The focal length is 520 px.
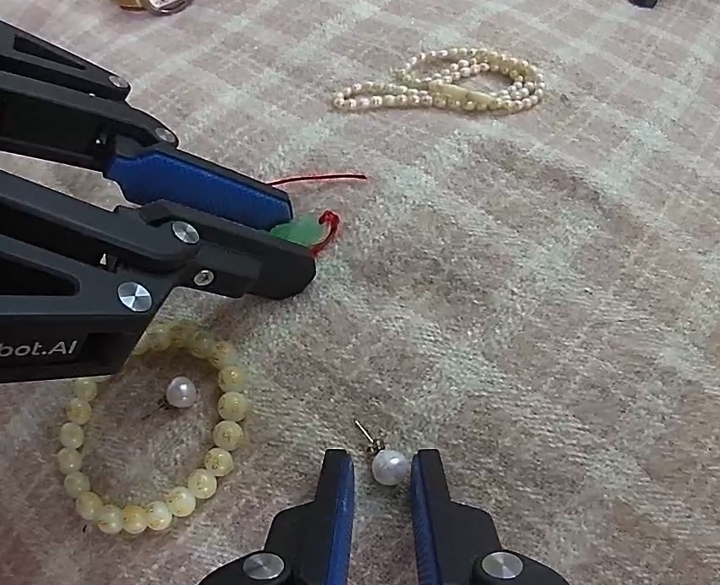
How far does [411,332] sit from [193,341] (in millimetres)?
61

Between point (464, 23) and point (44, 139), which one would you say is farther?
point (464, 23)

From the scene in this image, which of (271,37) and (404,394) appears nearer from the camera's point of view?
(404,394)

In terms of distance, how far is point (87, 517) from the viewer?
12.0cm

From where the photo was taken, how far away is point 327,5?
229 millimetres

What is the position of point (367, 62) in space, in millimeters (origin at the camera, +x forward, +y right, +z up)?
(202, 2, 95)

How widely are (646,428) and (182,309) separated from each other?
0.446 feet

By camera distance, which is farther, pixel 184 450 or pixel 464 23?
pixel 464 23

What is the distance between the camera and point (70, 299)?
78 millimetres

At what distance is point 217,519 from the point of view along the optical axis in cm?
12.1

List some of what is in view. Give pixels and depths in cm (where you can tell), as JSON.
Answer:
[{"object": "bed", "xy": [605, 293], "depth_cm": 14.0}, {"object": "green pendant", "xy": [299, 230]}, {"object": "pearl earring", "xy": [389, 468], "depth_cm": 12.1}, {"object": "yellow bead bracelet", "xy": [149, 437]}]

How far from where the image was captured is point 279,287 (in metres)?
0.145

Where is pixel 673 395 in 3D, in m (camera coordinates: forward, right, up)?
(0.122, 0.086, -0.027)

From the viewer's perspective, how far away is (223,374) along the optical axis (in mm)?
136

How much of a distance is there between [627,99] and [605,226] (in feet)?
0.233

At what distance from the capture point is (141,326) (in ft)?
0.294

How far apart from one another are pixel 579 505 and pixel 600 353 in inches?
1.66

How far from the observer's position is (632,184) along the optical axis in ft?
0.522
